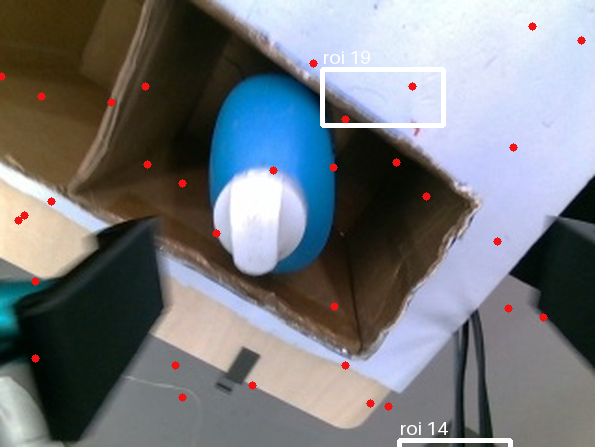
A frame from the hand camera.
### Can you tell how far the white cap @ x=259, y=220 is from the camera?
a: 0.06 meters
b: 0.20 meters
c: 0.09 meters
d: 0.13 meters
d: 0.13 meters

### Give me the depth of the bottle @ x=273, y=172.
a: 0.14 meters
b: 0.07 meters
a: 0.14 meters

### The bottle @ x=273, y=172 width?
0.05 meters

